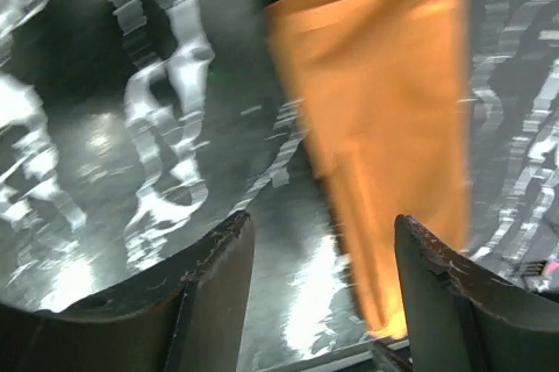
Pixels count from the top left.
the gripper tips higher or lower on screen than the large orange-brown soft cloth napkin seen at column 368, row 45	lower
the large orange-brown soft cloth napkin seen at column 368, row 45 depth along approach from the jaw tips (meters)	0.074
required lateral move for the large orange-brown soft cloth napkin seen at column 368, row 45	right
